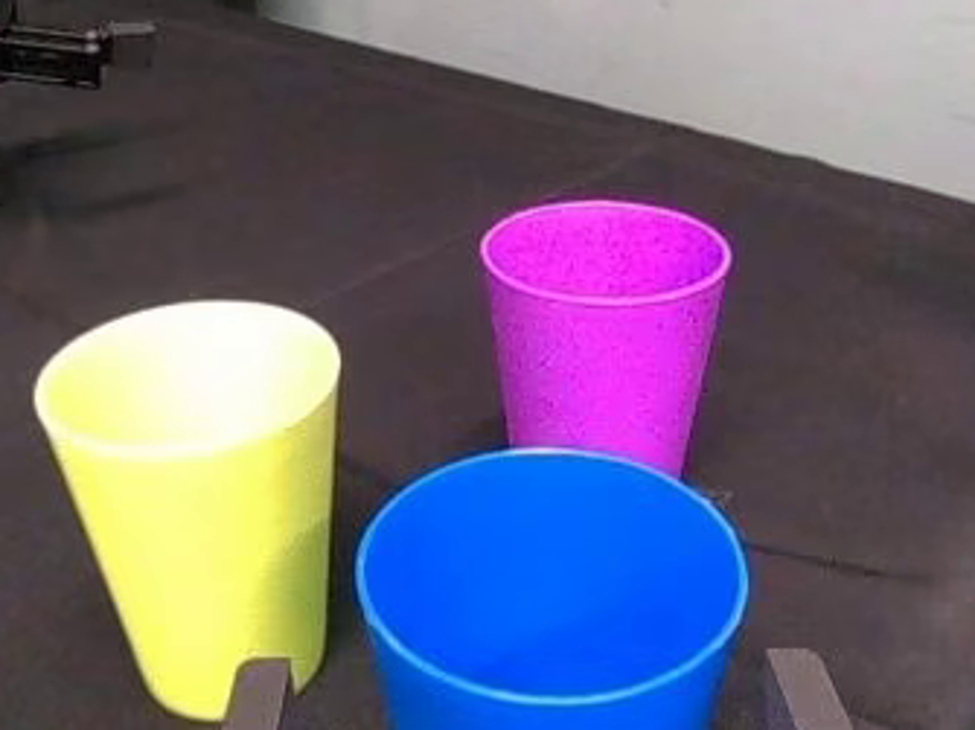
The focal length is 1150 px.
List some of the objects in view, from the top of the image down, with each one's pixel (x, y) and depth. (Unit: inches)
- purple plastic cup: [606, 312]; 10.6 in
- yellow plastic cup: [158, 394]; 10.7 in

